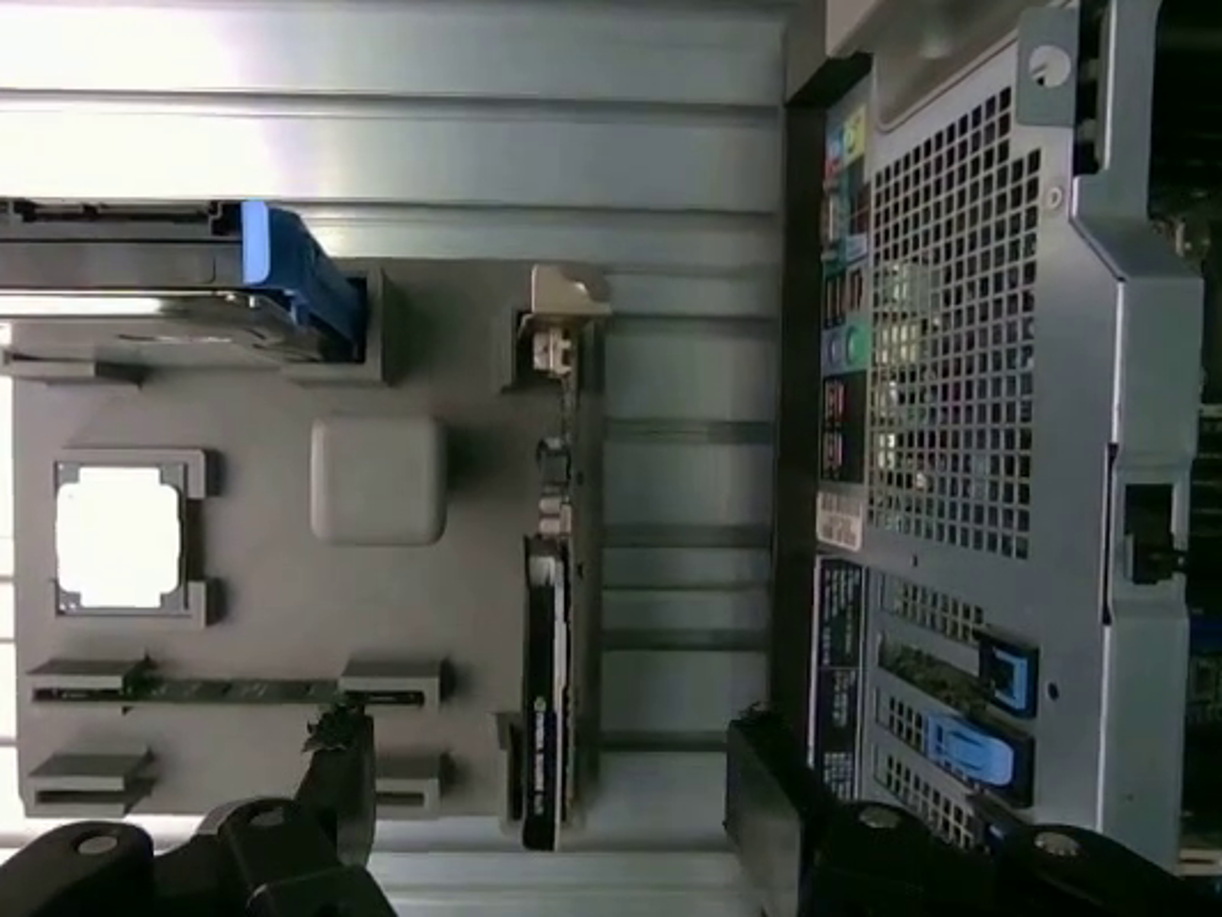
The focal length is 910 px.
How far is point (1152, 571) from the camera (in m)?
0.174
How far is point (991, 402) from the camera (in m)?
0.215
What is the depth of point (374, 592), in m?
0.336
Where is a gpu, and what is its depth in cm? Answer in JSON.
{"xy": [549, 620], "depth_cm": 26.1}
